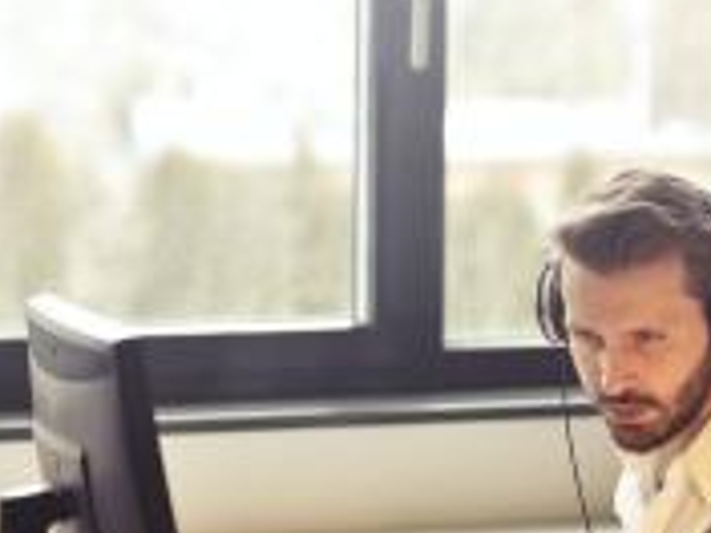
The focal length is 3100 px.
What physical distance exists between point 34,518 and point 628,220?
0.64 meters

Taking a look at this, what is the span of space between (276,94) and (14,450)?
66 centimetres

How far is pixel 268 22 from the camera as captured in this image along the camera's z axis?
431 centimetres

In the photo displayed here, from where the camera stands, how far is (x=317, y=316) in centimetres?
440

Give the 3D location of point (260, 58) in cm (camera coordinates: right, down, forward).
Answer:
(-13, -29, 431)

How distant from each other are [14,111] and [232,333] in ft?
1.45

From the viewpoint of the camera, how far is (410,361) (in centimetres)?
442

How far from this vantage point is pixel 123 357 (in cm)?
254

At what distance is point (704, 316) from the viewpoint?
2944 millimetres

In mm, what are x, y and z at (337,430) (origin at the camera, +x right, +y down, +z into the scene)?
(-25, 221, 4206)

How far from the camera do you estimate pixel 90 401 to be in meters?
2.63

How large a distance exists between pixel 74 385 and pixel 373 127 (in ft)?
5.69

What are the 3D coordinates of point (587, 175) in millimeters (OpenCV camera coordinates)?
(330, -130, 4510)

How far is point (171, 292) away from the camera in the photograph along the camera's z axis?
14.0 feet

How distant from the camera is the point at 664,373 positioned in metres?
2.95

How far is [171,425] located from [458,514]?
44 centimetres

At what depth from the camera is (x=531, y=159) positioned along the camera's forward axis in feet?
14.7

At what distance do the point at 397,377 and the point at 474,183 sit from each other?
0.30 m
